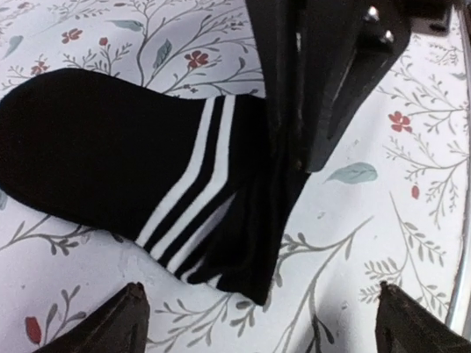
Which sideways direction should the gripper take to stay clear of the socks at (96, 147)?
right
As seen in this image, should the gripper go up or down to move away from the socks at (96, 147)?
down
